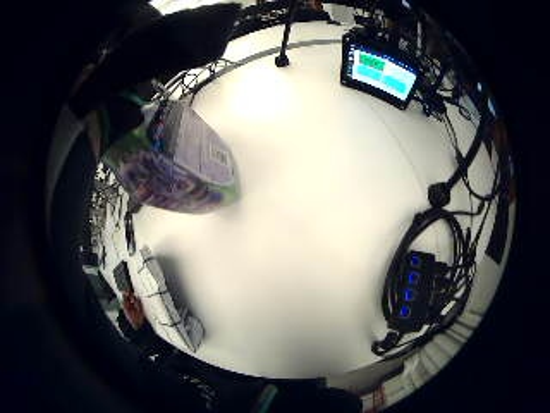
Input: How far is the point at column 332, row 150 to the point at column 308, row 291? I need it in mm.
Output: Around 182 millimeters.
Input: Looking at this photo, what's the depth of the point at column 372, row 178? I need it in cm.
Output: 13.9 centimeters from the camera.
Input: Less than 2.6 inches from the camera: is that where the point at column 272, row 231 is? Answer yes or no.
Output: No
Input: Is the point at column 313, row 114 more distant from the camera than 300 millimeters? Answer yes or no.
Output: No
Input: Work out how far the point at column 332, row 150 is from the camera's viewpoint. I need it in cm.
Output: Roughly 15.9 centimeters.
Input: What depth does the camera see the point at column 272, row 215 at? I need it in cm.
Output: It's roughly 16.3 centimeters from the lens.
